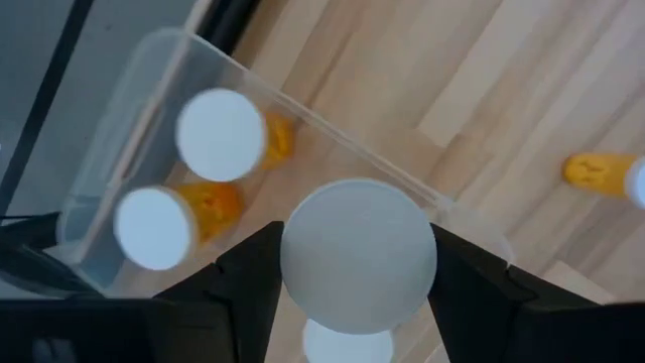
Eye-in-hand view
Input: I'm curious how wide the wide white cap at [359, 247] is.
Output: My estimate is 4.3 centimetres.
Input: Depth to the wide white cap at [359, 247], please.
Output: That's 9.0 centimetres.
